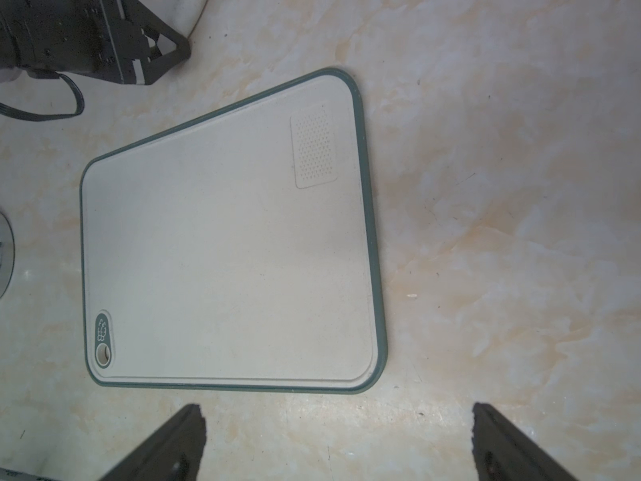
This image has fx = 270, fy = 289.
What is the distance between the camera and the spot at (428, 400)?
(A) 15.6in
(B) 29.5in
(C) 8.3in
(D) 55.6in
C
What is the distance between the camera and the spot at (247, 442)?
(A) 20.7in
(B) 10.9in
B
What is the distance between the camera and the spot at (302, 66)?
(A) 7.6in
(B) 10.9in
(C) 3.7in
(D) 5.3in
B
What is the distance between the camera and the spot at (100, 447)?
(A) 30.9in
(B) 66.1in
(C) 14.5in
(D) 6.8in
C
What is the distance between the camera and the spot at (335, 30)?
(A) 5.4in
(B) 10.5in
B
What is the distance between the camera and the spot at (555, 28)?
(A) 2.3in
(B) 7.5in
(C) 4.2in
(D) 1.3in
B
